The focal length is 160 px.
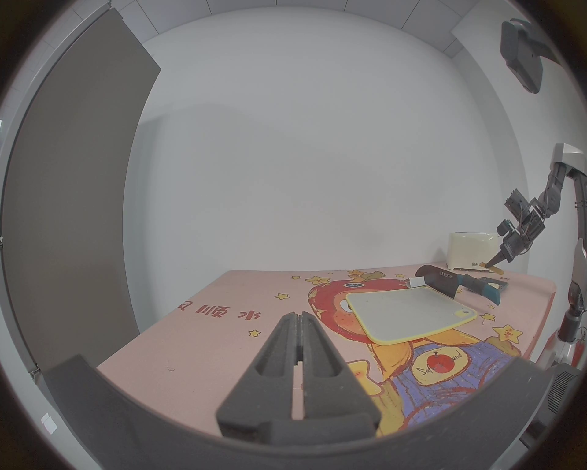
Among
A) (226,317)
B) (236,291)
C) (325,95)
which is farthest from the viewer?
(325,95)

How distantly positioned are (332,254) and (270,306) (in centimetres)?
37.5

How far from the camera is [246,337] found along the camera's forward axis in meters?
0.221

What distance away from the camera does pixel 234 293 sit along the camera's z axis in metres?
0.396

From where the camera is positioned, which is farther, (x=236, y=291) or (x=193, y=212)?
(x=193, y=212)

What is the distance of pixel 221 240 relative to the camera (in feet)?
2.016

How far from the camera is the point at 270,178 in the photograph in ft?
2.011

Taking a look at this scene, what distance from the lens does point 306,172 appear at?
61.6 cm

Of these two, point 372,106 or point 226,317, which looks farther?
point 372,106

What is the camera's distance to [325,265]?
0.631 metres

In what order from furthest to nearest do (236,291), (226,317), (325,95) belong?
1. (325,95)
2. (236,291)
3. (226,317)

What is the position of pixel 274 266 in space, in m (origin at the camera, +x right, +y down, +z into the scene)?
(-0.072, 0.130, 0.624)

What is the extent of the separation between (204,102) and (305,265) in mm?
921

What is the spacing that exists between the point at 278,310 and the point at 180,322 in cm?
19.6

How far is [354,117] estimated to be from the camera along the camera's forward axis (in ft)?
1.990

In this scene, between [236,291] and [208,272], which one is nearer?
[236,291]

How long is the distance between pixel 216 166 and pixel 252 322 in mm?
614

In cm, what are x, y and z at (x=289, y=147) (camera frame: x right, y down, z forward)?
(-1.5, -36.1, 60.8)

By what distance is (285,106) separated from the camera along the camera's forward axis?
0.597 metres

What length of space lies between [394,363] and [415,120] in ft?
3.470

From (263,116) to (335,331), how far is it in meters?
0.798

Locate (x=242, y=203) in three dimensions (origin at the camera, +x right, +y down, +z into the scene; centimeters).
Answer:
(-20.1, -12.4, 61.3)

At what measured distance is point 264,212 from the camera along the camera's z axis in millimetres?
617
